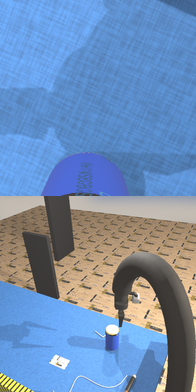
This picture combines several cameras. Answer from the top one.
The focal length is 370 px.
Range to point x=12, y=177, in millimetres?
302 millimetres
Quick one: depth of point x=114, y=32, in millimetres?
296 millimetres
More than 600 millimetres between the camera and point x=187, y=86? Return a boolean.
false
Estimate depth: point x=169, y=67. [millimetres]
298 millimetres
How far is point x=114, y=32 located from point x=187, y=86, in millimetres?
72 millimetres
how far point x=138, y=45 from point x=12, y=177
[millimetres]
149 millimetres
